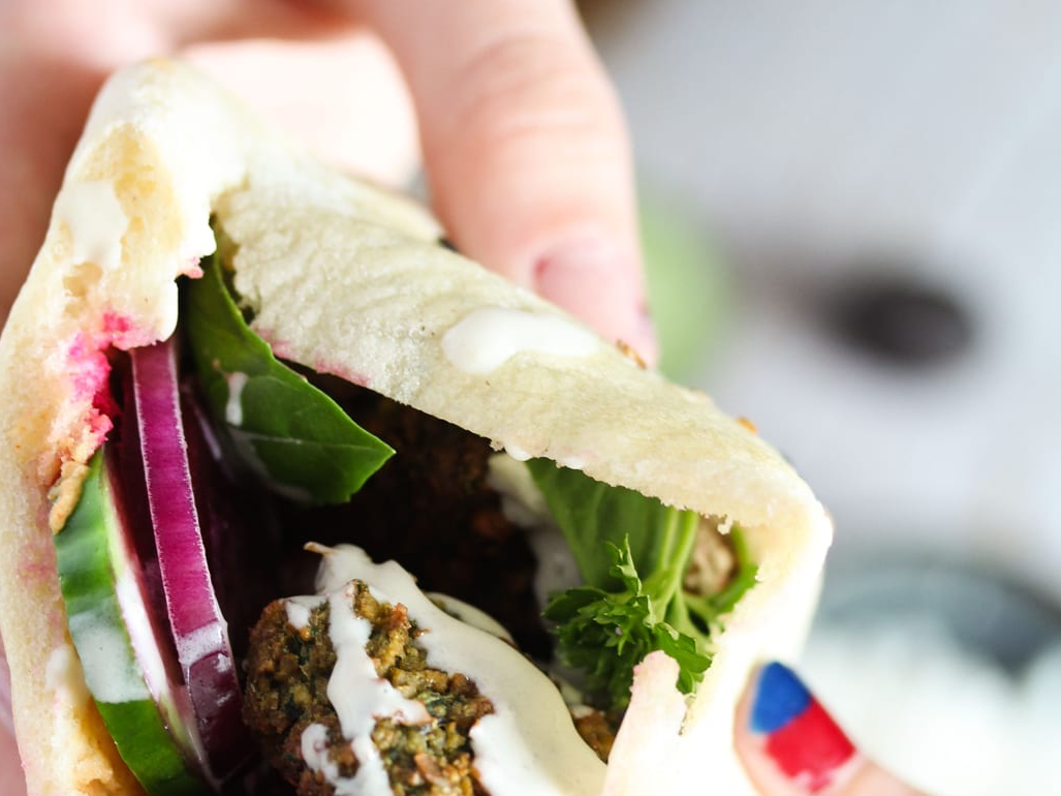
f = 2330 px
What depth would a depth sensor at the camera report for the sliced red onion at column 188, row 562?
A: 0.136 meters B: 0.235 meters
B
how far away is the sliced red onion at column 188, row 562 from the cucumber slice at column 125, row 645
0.012 meters
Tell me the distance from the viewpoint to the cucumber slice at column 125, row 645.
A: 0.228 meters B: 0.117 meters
A
